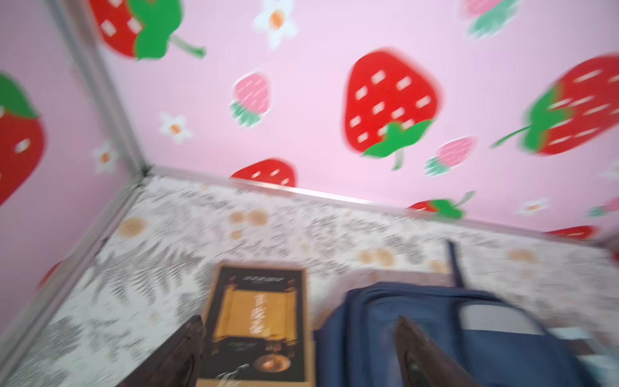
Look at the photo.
The top book at (258,318) is on the left or the right of the end effector?
Answer: left
Can you tell how far the top book at (258,318) is from the camera in m? Leave out the unit.
Answer: 0.300
